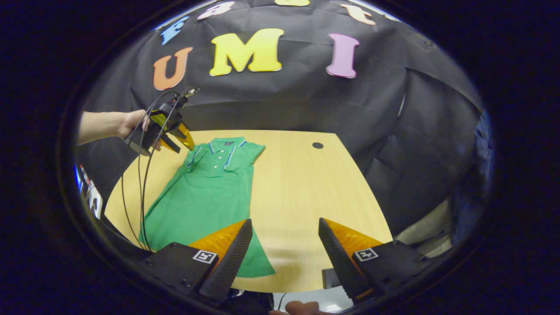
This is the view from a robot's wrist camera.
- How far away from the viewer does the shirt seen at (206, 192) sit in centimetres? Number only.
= 37.4
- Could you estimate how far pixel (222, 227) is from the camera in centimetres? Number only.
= 29.0
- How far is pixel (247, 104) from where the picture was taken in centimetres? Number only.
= 63.8
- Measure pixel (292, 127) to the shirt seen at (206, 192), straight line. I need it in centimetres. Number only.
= 56.3
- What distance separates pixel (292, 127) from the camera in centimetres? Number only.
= 74.0
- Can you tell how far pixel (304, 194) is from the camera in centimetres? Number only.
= 39.4
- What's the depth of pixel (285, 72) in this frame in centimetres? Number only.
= 53.2
